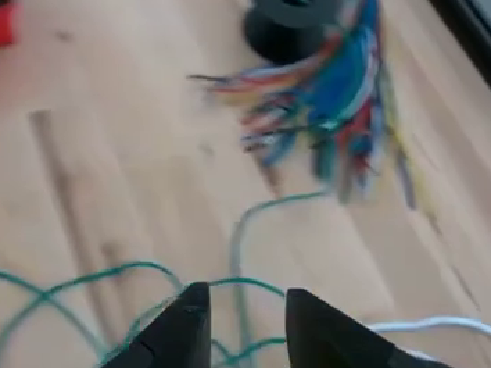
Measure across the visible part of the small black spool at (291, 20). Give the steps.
Real size ≈ 6.4 cm
Edges: (244, 20), (333, 20)
Apparent size = 333 - 244 = 89 px
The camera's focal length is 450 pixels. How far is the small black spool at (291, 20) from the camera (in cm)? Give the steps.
Depth = focal length * real size / apparent size = 450 * 6.4 / 89 = 32.4 cm
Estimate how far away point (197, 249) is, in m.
0.274
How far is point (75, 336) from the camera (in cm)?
24.2
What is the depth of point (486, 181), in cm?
33.5
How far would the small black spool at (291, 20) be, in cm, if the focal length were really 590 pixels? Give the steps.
Depth = focal length * real size / apparent size = 590 * 6.4 / 89 = 42.4 cm
